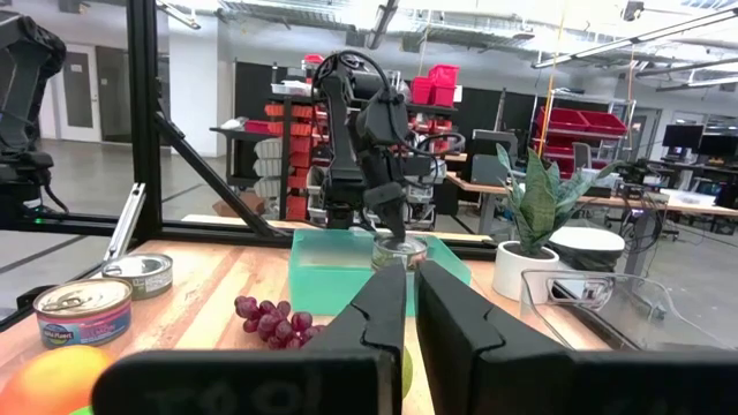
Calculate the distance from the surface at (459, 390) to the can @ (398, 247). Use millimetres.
496 mm.

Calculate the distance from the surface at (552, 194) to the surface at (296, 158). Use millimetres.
2249 mm.

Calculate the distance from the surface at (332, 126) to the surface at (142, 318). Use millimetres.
466 mm.

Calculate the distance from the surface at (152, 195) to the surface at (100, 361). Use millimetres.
476 mm.

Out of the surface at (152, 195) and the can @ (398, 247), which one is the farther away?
The surface at (152, 195).

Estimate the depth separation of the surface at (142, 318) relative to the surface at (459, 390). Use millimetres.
382 mm.

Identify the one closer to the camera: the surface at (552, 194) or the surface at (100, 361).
The surface at (100, 361).

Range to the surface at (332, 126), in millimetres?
745 mm.

